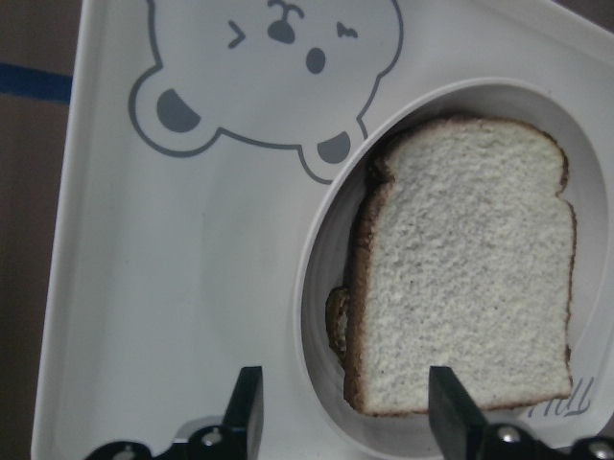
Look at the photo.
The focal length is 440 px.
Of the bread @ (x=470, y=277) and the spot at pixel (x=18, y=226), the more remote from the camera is the bread @ (x=470, y=277).
